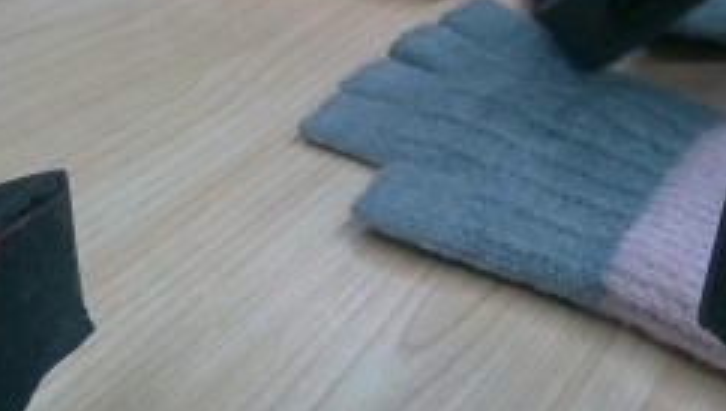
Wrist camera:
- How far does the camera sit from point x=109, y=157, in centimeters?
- It's 20.6 centimeters away.
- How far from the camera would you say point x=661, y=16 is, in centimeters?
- Depth: 16.5 centimeters.
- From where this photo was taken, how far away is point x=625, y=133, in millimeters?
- It's 186 millimeters away.
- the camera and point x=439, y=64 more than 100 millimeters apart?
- Yes.
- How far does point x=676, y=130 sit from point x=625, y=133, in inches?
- That's roughly 0.6 inches.
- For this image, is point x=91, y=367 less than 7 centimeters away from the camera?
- No.
